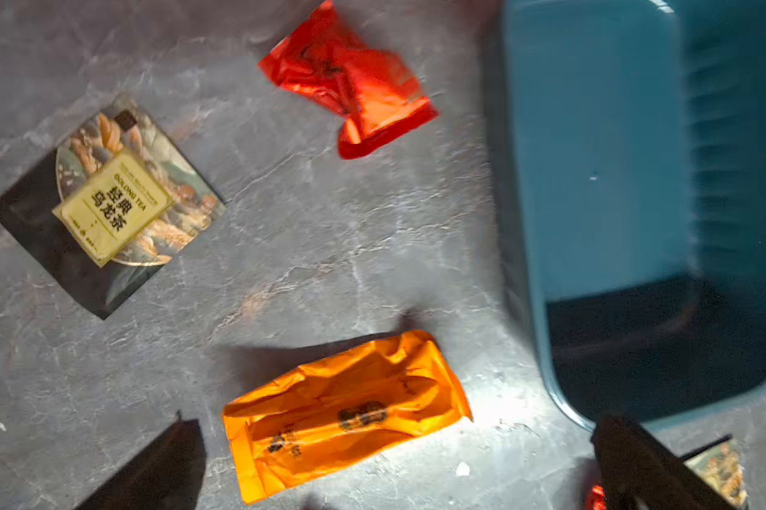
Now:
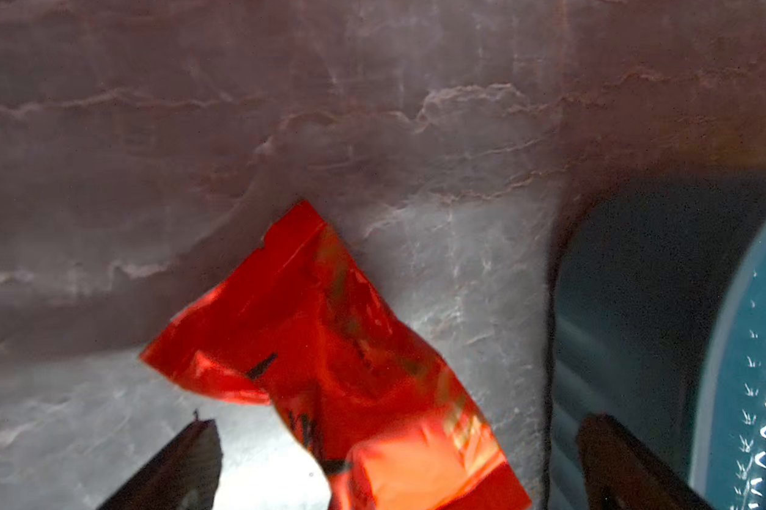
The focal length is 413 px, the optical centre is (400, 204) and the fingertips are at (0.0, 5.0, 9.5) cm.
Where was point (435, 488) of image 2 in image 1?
[394, 112]
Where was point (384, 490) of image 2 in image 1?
[369, 108]
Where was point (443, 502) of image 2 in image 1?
[398, 119]
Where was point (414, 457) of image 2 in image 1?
[383, 97]
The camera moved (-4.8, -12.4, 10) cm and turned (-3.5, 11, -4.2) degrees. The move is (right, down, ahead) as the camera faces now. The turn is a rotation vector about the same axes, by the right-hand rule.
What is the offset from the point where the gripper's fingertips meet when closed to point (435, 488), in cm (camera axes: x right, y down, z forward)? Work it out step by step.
In image 1: (394, 112)
Lens distortion: small
With the camera's turn undone = (394, 112) rotated by (3.5, -11, 4.2) degrees = (321, 80)
Parallax in y = 80 - 488 = -408 px
Pixels from centre = 80 - 204 = -124 px
Depth = (focal length * move down - pixels from centre * move ahead) / parallax = (413 * (-12.4) - (-124) * 10) / (-408) = (-5121.2 - (-1240)) / (-408) = -3881.2 / (-408) = 9.5 cm
Right of the camera ~ 0.8 cm
Down from the camera ~ 6.1 cm
Offset = (right, down, depth) - fingertips = (0.8, 6.1, 9.5) - (0.0, 5.0, 9.5) = (0.8, 1.1, 0.0) cm
Between the fingers? yes
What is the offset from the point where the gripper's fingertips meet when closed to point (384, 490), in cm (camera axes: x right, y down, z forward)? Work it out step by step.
In image 1: (369, 108)
Lens distortion: small, but non-square pixels can throw off triangulation
Estimated depth ~ 9.0 cm
Right of the camera ~ -0.3 cm
Down from the camera ~ 5.9 cm
Offset = (right, down, depth) - fingertips = (-0.3, 5.9, 9.0) - (0.0, 5.0, 9.5) = (-0.3, 0.9, -0.5) cm
Between the fingers? yes
